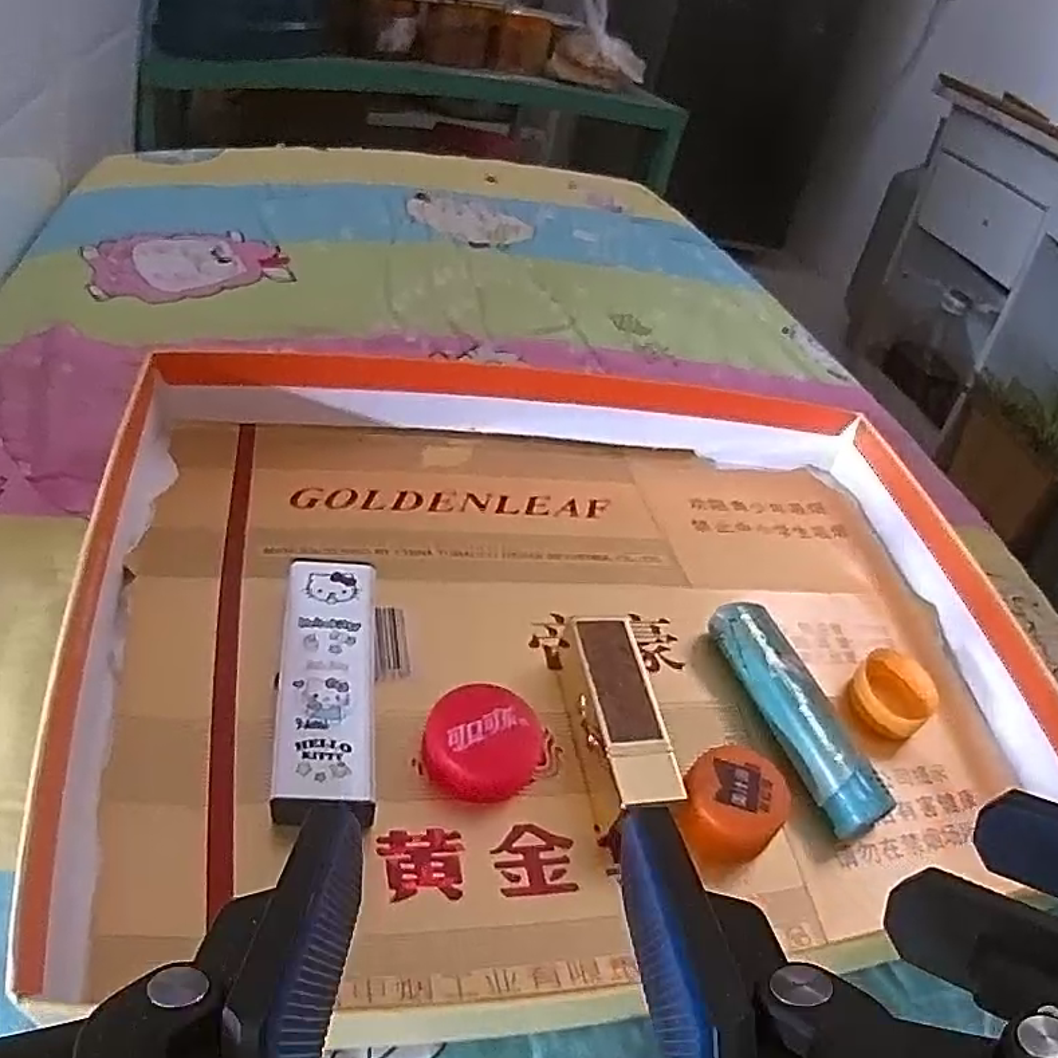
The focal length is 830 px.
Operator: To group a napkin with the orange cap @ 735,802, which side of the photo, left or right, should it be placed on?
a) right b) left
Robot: a
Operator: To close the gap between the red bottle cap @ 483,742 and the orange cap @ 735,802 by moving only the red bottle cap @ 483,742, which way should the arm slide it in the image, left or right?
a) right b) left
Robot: a
